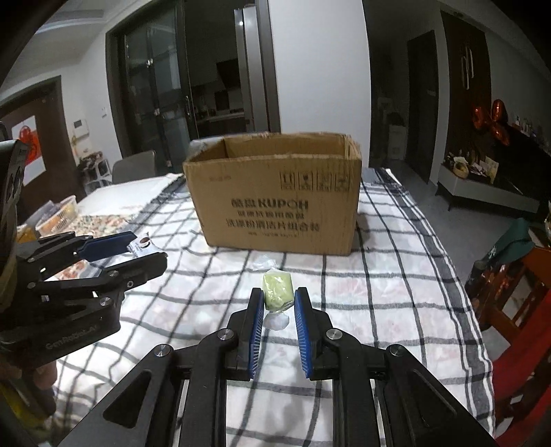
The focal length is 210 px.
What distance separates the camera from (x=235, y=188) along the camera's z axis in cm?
26.7

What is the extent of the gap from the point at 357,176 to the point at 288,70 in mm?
1256

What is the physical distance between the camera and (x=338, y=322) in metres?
0.22

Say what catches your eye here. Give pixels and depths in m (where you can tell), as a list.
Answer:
- pale green wrapped candy (277, 292): 0.117 m
- yellow basket (59, 215)

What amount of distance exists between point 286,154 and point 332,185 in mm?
163

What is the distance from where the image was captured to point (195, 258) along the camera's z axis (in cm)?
33.2

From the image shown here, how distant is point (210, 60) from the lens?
252.9 cm

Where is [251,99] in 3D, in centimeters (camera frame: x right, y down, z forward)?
(-20.7, -104.7, 136.9)

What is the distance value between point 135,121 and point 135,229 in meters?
1.78

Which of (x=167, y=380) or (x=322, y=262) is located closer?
(x=167, y=380)

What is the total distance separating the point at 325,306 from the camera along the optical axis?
24.3cm

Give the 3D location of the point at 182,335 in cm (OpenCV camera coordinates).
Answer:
(-11.7, 12.0, 22.0)

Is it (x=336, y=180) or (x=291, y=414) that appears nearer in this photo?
(x=291, y=414)

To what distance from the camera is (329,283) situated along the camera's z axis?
271 millimetres

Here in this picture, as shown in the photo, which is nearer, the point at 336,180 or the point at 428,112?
the point at 336,180

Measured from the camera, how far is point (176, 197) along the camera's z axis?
0.56 m

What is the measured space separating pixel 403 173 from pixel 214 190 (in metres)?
3.00

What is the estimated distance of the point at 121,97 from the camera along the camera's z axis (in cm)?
126.5
